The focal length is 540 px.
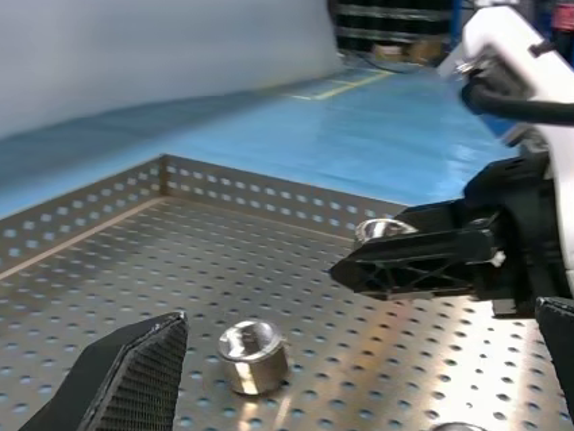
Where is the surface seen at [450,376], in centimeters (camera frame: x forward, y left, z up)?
(28.1, -8.9, -8.8)

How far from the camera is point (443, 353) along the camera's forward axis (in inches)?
11.78

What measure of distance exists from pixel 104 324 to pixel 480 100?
0.785 ft

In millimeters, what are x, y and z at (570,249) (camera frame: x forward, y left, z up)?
(170, -93, -11)

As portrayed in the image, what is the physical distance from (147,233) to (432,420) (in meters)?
0.27

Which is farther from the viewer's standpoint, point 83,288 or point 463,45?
point 83,288

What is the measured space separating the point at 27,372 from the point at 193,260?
0.14 meters

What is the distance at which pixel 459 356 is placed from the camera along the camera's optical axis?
297 mm

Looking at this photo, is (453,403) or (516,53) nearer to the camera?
(516,53)

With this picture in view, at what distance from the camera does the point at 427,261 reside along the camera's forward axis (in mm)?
200

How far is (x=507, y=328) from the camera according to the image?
32.4 cm

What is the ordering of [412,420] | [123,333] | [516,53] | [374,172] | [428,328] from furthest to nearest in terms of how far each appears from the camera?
[374,172], [428,328], [412,420], [516,53], [123,333]

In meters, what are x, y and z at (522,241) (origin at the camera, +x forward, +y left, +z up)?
(0.185, -0.084, -0.009)

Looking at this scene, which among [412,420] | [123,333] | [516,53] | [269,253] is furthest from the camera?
[269,253]

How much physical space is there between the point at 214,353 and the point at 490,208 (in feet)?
0.56

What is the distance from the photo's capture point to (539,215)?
0.589ft

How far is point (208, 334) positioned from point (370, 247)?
12.8 cm

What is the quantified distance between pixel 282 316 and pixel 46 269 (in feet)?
0.55

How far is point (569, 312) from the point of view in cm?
9.2

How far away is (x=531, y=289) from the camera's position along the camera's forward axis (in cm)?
19.1

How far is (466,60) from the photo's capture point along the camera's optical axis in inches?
7.60

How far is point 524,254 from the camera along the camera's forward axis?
7.30 inches
